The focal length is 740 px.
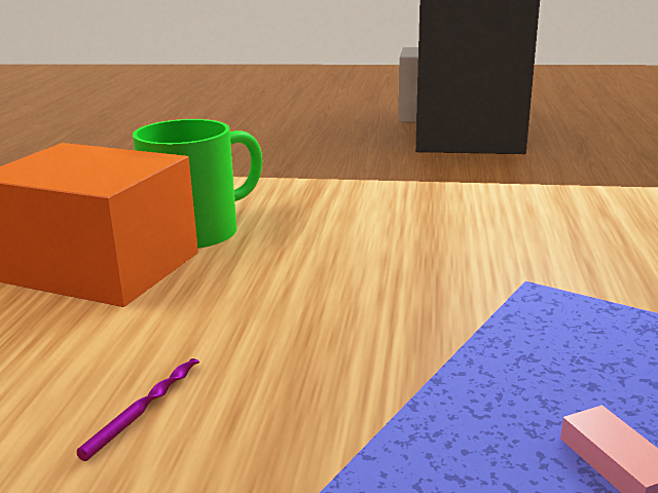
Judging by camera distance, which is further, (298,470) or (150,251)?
(150,251)

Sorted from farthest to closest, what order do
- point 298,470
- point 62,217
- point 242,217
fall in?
point 242,217, point 62,217, point 298,470

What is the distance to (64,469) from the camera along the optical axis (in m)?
0.346

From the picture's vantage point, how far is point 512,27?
2.707 m

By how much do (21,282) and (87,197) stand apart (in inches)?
4.02

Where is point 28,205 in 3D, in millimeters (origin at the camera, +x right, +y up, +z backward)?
(-200, 27, -489)

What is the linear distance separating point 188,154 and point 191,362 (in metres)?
0.189

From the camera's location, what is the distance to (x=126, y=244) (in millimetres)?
485

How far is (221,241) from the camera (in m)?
0.590

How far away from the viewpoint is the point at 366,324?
0.467m

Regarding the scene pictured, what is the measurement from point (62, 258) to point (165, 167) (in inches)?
3.63

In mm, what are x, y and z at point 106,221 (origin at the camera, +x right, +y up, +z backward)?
(-141, 16, -468)

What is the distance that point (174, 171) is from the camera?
0.525 metres

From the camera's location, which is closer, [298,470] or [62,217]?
[298,470]

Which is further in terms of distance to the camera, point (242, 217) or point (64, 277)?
point (242, 217)

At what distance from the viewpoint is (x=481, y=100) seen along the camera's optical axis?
282.7cm

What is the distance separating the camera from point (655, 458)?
32.7 cm

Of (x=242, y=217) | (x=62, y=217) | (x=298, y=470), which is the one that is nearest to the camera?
(x=298, y=470)

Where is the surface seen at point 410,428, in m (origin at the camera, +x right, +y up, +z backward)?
(0.040, -0.090, -0.369)

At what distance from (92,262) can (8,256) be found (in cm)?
7.4

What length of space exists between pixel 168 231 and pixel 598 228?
340 mm

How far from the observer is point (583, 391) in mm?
395

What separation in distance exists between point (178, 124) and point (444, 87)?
2343 millimetres
